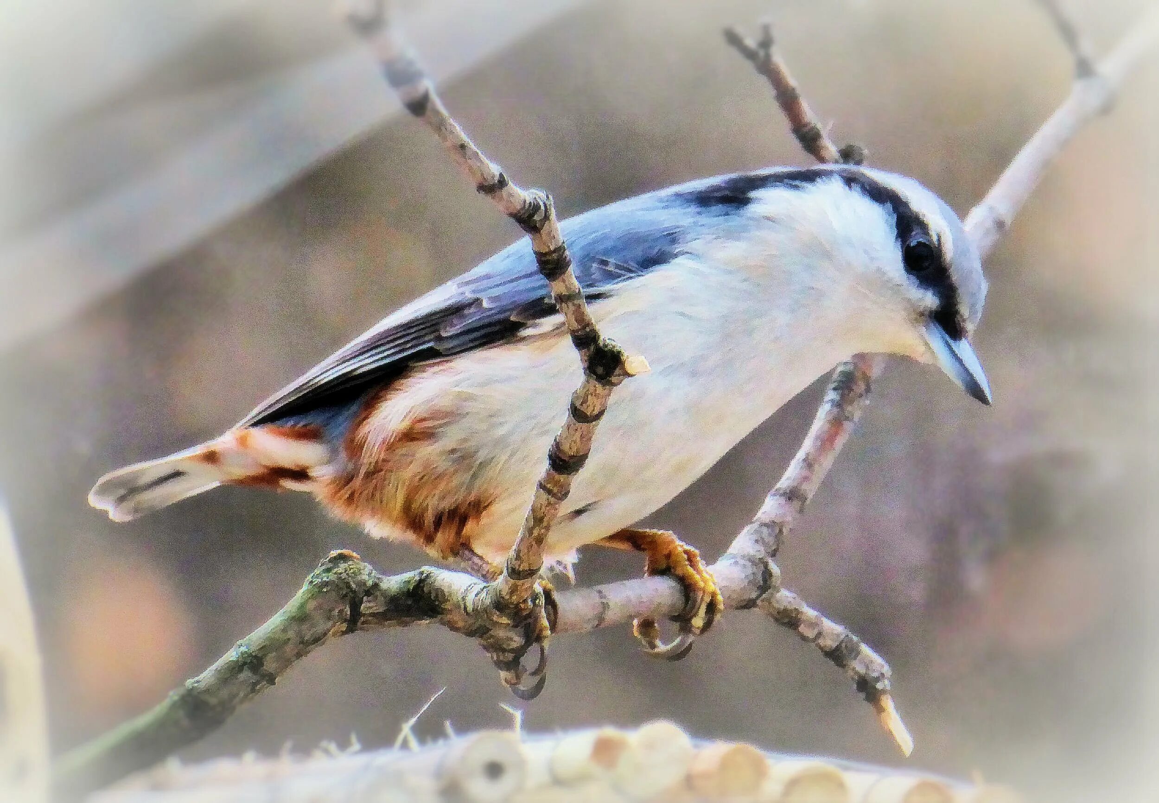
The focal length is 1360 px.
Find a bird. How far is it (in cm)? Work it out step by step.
Position in the image: (646, 290)
Edge pixels: (117, 519), (972, 248)
Size in pixels = √((972 − 117)² + (519 − 248)²) = 897 px
True size ≈ 12.4 cm
Depth = focal length × true size ÷ size in pixels = 1360 × 12.4 ÷ 897 = 18.8 cm
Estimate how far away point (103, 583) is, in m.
0.18
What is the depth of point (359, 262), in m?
0.19
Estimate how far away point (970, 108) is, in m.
0.20
